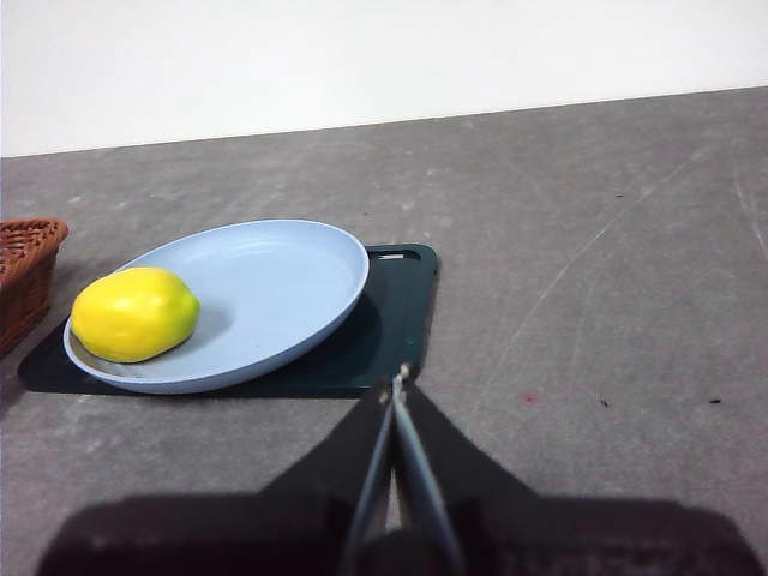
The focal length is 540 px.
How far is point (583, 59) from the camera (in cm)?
68.3
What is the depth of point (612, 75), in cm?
68.8
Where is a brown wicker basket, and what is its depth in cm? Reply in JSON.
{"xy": [19, 237], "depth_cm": 42.9}
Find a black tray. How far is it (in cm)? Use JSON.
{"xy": [382, 335], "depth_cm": 34.2}
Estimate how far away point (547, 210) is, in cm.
46.7
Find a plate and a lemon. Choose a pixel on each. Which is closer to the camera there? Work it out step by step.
Plate: pixel (276, 285), depth ≈ 40.1 cm
Lemon: pixel (135, 312), depth ≈ 31.8 cm
Depths: 31.8 < 40.1
Closer to the camera: lemon
